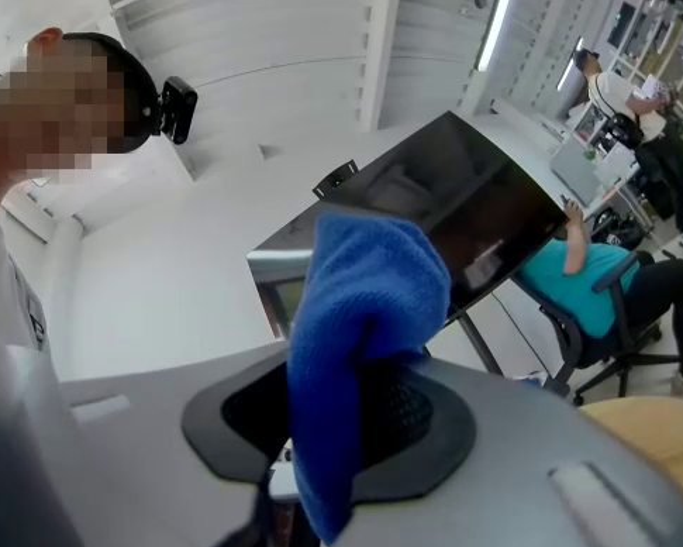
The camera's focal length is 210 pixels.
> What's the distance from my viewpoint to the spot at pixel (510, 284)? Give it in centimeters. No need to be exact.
127 centimeters
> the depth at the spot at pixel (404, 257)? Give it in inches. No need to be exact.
4 inches
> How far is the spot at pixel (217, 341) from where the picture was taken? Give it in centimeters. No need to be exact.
111 centimeters
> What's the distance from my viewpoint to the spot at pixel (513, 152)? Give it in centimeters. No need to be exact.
197 centimeters
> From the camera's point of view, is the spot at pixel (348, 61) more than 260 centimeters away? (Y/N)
N
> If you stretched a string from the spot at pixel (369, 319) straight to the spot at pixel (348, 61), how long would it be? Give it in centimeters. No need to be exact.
215 centimeters
